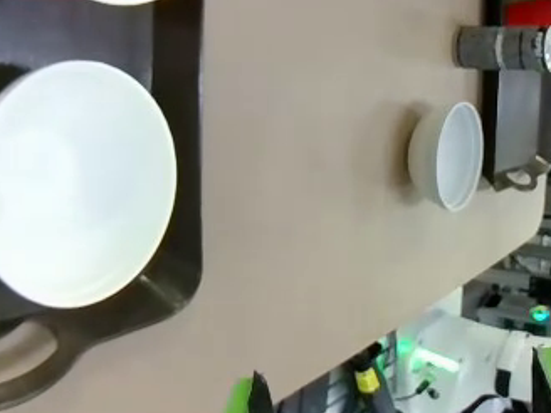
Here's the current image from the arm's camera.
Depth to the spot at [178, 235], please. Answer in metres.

~0.375m

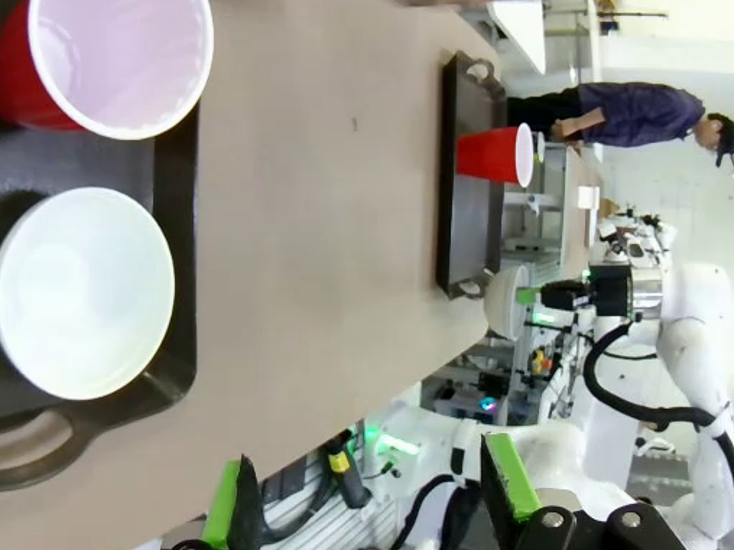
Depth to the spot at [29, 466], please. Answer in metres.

~0.239m

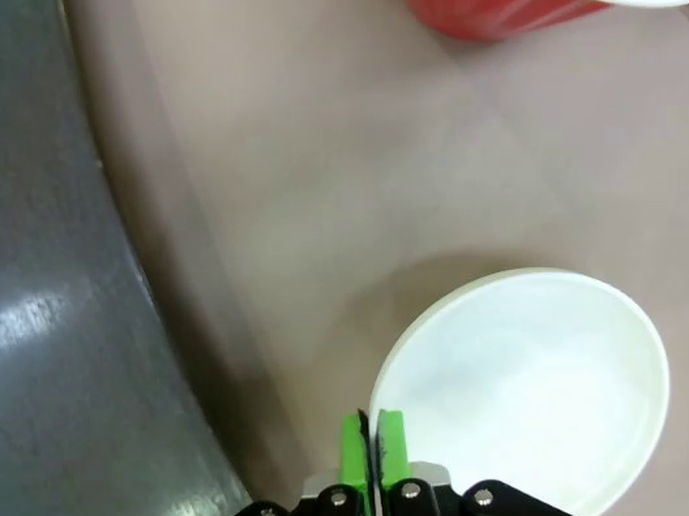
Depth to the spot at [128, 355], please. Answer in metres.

~0.187m

